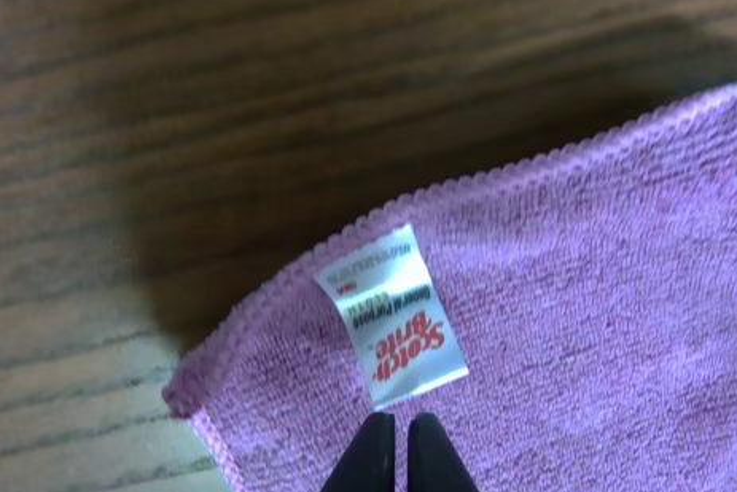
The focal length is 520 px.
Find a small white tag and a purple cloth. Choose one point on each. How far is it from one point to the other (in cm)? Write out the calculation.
Small white tag: pixel (379, 285), depth: about 10.4 cm
Purple cloth: pixel (666, 263), depth: about 11.3 cm
Gap in the image plane: about 6.3 cm
Depth gap = 11.3 - 10.4 = 0.9 cm
Straight-line distance = sqrt(gap in the image plane^2 + depth gap^2) = sqrt(6.3^2 + 0.9^2) = 6.4 cm
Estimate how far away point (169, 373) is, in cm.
11.0
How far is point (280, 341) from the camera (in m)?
0.104
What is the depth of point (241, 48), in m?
0.094
